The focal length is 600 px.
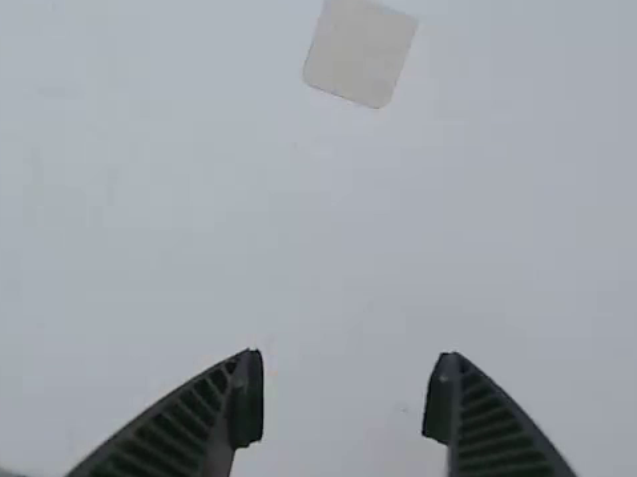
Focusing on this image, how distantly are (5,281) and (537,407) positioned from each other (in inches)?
14.72

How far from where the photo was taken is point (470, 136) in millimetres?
363

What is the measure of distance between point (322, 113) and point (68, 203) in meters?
0.174

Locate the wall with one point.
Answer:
(75, 129)

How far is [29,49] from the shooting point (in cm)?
36.4

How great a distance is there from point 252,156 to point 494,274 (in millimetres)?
172

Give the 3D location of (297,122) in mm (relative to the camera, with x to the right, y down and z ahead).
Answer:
(-13, -70, 366)

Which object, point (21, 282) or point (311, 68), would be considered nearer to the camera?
point (311, 68)

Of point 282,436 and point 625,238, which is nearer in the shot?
point 625,238

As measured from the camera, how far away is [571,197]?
1.215 ft

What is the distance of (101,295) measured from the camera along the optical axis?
0.406 meters

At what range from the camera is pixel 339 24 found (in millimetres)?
350

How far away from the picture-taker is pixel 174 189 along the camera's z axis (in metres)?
0.382

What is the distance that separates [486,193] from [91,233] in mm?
255

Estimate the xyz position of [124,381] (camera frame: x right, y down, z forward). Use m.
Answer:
(-0.138, 0.102, 0.425)

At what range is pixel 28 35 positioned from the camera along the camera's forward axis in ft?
1.186

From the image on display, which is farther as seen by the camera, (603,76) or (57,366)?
(57,366)

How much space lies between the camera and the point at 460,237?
1.251ft
